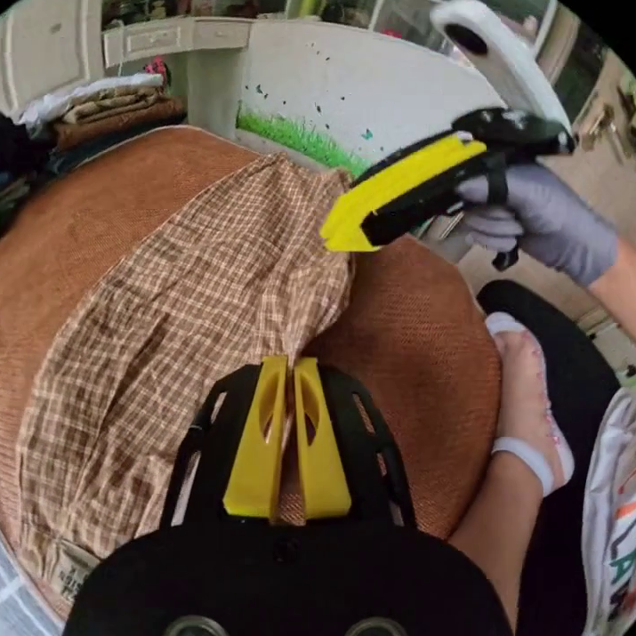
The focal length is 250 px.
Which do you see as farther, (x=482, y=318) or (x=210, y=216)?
(x=482, y=318)

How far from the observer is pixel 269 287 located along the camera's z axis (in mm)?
340

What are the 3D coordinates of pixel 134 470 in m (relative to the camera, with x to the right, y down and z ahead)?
(-0.180, 0.145, 0.171)

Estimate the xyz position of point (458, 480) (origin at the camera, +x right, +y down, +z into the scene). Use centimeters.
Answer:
(23.6, 24.7, 31.2)

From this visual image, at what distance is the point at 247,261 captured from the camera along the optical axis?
356 millimetres

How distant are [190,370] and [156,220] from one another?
35.8 cm

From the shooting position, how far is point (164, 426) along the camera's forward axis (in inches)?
8.79

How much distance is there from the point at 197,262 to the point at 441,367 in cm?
42.8

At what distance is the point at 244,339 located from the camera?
11.98 inches

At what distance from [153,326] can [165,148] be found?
0.666 m

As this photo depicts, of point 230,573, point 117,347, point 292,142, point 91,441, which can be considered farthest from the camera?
point 292,142

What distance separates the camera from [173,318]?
29.1cm

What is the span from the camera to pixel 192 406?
0.802 ft

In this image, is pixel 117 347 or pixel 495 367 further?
pixel 495 367

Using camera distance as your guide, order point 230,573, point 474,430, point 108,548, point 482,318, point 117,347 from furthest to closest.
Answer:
1. point 482,318
2. point 474,430
3. point 117,347
4. point 108,548
5. point 230,573

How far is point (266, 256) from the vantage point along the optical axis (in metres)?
0.374

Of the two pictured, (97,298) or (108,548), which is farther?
(97,298)

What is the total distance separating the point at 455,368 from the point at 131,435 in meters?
0.504

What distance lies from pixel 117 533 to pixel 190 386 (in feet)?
0.595

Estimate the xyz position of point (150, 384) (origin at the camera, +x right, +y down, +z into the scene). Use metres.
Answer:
(-0.195, 0.072, 0.242)

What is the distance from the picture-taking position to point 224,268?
34.2 cm

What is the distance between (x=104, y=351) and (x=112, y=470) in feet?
0.473

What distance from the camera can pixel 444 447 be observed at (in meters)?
0.333
